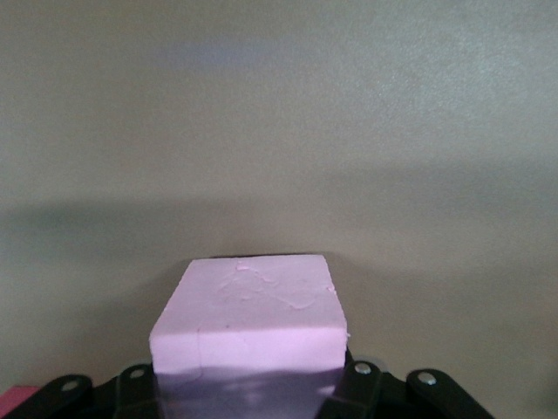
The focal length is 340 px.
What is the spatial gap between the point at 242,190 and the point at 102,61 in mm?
89

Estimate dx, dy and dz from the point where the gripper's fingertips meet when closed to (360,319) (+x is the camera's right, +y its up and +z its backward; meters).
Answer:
(0.053, 0.002, -0.016)

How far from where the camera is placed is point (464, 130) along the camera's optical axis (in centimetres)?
16.2

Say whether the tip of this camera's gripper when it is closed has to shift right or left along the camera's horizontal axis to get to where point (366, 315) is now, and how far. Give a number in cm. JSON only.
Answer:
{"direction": "right", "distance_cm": 5.6}

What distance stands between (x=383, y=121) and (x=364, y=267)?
73mm

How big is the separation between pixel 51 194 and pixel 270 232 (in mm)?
112

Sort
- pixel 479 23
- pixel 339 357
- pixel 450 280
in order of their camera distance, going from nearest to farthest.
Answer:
pixel 339 357 → pixel 479 23 → pixel 450 280

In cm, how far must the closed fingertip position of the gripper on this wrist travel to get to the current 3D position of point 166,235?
6.7

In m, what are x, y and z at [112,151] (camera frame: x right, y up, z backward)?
(-0.082, 0.029, -0.165)

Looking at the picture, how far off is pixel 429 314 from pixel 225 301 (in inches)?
4.59

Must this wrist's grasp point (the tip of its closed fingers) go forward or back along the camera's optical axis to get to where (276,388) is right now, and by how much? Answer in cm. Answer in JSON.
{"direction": "back", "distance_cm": 5.3}

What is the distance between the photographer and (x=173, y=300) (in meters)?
0.124

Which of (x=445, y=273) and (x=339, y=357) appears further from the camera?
(x=445, y=273)

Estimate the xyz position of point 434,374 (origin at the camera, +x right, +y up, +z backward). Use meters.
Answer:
(0.048, -0.051, -0.105)

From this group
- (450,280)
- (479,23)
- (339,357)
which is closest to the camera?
(339,357)

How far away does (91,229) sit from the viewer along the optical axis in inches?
6.76

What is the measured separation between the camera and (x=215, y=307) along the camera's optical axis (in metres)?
0.118

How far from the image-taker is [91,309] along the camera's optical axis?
18.0cm

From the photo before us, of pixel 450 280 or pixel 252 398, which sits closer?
pixel 252 398

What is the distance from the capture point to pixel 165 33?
0.155 meters

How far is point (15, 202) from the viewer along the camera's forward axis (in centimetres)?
16.9

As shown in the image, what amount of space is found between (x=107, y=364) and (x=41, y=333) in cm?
3.9

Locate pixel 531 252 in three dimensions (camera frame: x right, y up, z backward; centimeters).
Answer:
(12.9, -2.2, -17.2)

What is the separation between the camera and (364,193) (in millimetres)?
168

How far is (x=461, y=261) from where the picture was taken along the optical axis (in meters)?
0.174

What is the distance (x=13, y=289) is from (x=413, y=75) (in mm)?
231
